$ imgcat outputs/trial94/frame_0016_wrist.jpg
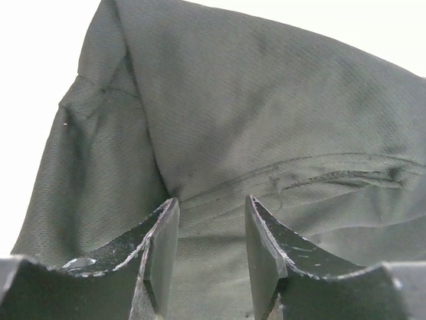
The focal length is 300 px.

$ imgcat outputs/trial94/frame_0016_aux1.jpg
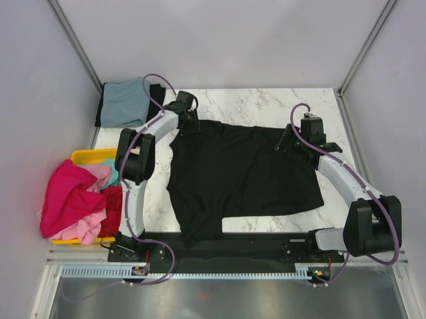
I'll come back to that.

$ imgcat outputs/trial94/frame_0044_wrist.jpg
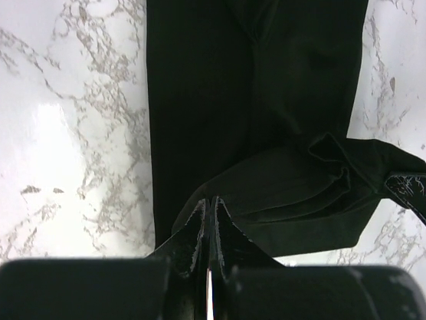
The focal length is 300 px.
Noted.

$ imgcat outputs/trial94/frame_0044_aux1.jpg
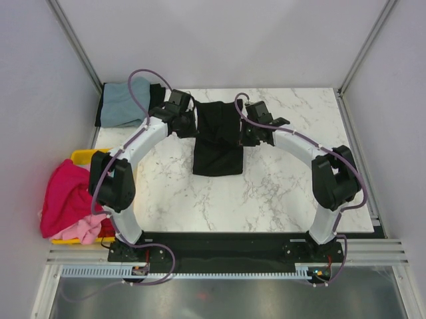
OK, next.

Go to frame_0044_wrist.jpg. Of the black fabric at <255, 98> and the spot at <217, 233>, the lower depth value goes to the spot at <217, 233>.
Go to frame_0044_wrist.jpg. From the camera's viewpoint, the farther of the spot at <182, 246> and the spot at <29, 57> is the spot at <29, 57>.
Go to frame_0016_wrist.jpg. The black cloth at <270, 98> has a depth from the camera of 15 centimetres.
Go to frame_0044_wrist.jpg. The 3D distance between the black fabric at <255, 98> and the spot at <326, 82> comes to 8 centimetres.
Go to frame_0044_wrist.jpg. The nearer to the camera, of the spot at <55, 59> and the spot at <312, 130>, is the spot at <55, 59>.
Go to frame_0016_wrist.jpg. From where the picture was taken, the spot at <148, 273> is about 8 centimetres away.
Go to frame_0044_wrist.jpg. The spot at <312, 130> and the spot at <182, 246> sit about 23 centimetres from each other.
